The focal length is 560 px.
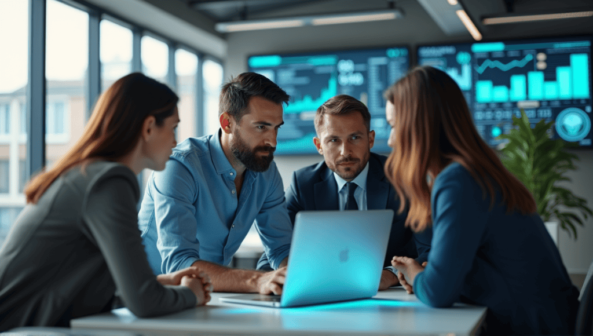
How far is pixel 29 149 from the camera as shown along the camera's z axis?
388 cm

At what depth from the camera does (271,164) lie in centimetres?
244

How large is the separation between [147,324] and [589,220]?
191 inches

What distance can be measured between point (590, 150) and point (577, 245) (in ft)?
2.86

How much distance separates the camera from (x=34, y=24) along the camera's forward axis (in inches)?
152

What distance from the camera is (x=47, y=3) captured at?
3965mm

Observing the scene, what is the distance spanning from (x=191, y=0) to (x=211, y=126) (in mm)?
1520

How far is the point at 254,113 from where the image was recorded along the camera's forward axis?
224cm

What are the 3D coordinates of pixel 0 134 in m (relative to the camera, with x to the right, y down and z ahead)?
(-2.02, -0.23, 3.84)

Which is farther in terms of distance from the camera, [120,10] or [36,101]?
[120,10]

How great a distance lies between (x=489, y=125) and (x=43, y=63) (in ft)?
12.5

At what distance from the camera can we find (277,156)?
581 centimetres

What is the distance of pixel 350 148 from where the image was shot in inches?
95.3

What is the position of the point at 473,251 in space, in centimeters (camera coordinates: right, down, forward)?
(45, 21, 142)

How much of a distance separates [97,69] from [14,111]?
84 centimetres

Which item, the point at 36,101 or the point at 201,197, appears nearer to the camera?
the point at 201,197

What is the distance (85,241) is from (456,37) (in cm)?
478

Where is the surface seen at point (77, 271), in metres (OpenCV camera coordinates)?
(-0.52, 0.25, 1.35)

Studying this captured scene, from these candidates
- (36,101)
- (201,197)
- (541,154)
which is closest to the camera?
(201,197)

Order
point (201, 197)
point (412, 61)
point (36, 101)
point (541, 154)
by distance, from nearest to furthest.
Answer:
point (201, 197) → point (36, 101) → point (541, 154) → point (412, 61)

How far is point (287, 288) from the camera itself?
1.40 metres

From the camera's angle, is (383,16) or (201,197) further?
(383,16)

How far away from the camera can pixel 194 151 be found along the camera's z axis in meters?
2.18
